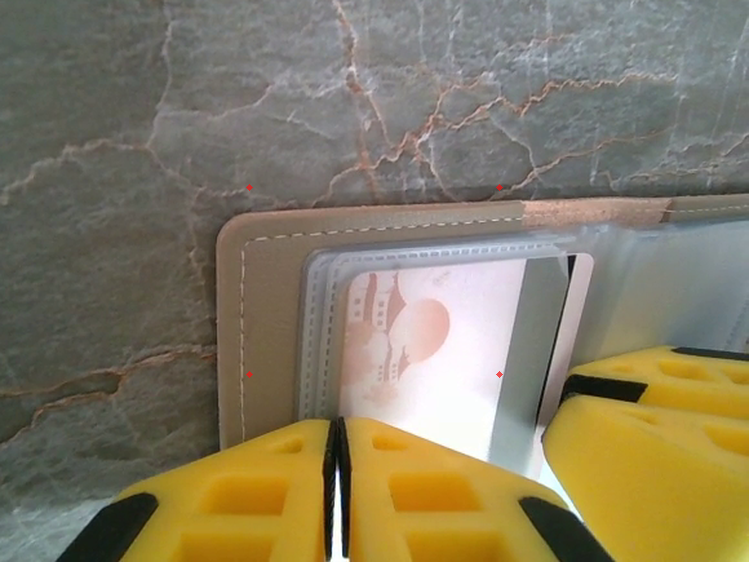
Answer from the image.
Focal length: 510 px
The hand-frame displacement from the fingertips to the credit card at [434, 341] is 0.019 m to the right, 0.015 m up and 0.011 m forward.
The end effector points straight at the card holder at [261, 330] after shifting 0.013 m to the left and 0.023 m up.
